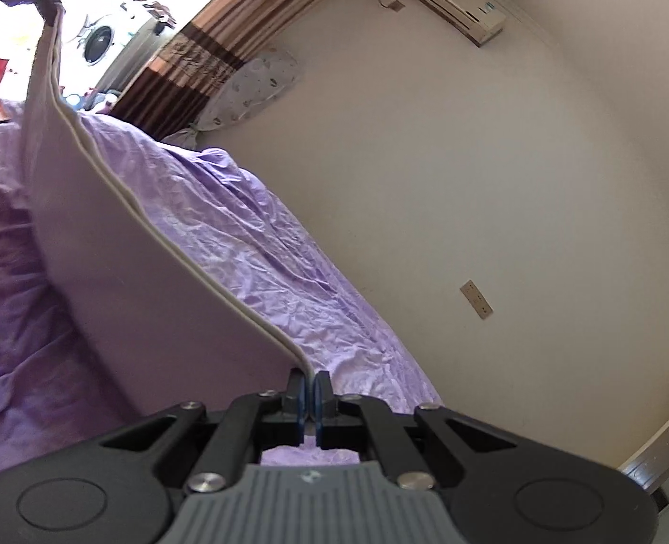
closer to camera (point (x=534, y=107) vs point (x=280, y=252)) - point (x=280, y=252)
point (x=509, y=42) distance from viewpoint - 1.82 m
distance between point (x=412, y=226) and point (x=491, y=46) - 1.38 m
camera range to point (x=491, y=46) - 1.85 m
